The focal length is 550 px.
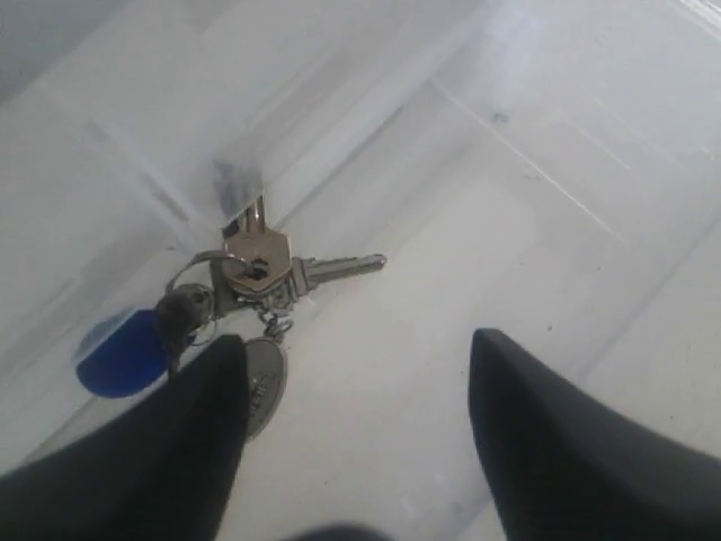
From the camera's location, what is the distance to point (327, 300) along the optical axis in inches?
11.17

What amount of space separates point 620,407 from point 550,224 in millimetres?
93

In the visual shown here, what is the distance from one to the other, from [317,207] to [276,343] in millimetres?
75

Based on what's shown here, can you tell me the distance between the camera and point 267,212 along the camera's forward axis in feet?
0.99

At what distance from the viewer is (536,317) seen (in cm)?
27.3

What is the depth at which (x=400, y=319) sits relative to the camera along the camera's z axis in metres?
0.28

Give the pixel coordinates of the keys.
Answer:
(258,271)

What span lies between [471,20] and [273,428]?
25.1cm

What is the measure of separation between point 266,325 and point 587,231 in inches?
6.68

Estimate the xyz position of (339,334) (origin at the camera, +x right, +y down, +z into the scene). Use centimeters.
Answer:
(-0.9, 4.5, 27.8)

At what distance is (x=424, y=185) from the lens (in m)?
0.30

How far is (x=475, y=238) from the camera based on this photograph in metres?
0.29

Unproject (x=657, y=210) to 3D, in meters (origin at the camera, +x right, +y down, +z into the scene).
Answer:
(0.152, -0.018, 0.284)

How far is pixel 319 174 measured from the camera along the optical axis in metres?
0.30

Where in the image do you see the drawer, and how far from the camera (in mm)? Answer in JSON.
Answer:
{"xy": [541, 260], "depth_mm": 281}

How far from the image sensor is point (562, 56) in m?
0.32
